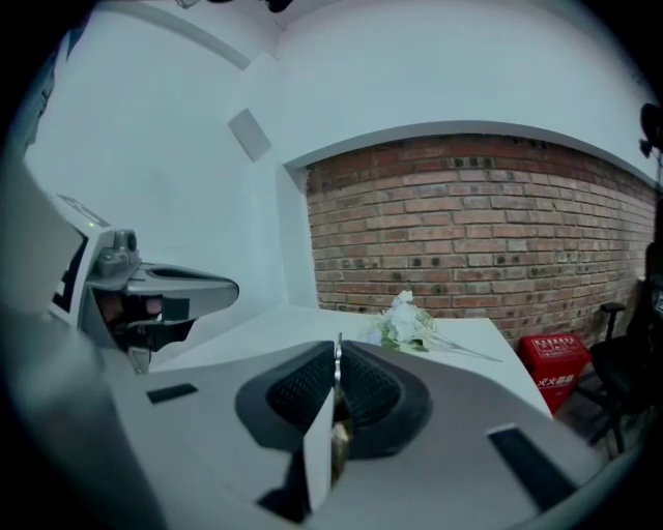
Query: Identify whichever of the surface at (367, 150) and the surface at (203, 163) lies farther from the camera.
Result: The surface at (367, 150).
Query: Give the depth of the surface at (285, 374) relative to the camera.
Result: 0.060 metres.
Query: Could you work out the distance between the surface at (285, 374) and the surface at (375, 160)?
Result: 0.784 metres.
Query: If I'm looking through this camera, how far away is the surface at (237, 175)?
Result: 0.590 metres.
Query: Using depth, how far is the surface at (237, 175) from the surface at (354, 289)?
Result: 0.772 metres.
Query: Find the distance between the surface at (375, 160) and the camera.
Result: 0.618 metres.
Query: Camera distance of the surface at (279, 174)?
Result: 0.631 metres.
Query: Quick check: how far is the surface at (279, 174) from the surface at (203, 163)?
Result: 0.325 metres.
